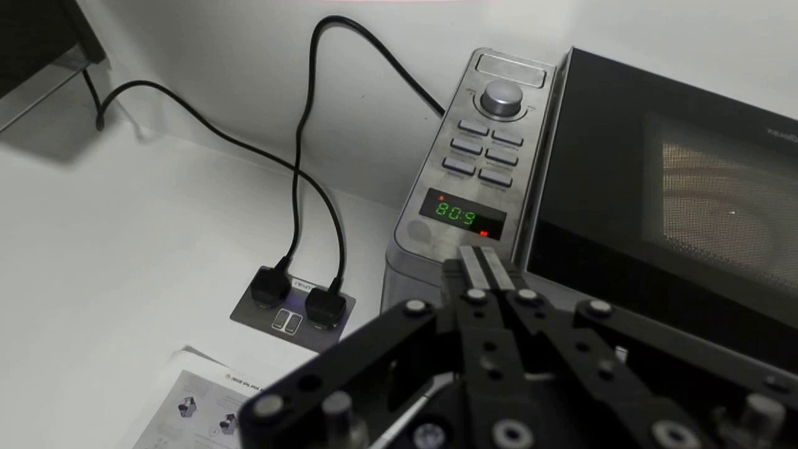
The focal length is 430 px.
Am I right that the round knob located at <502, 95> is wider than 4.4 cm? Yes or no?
No.
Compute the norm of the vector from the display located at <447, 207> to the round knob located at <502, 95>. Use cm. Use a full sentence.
The distance from the display located at <447, 207> to the round knob located at <502, 95> is 11.5 cm.
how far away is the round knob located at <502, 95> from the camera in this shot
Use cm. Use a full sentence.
From where the picture was taken, the round knob located at <502, 95> is about 34.1 cm away.
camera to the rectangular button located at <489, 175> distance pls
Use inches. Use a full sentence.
In this image, the depth of the rectangular button located at <489, 175> is roughly 12.1 in.
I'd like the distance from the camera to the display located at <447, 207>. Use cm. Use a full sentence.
The z-distance from the camera to the display located at <447, 207> is 29.2 cm.
